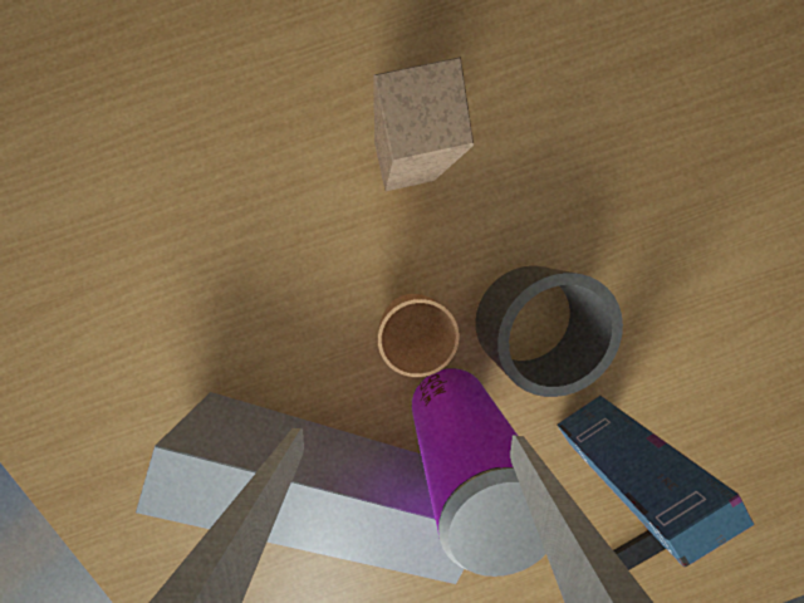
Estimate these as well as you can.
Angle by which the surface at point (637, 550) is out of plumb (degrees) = 89
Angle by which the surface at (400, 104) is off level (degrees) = 0
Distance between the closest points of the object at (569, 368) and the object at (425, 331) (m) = 0.029
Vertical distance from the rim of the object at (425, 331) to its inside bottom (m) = 0.047
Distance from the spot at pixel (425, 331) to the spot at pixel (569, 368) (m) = 0.117
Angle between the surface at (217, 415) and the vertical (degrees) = 0
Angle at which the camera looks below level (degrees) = 76
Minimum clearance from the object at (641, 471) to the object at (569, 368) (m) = 0.061
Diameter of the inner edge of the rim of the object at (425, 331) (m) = 0.050
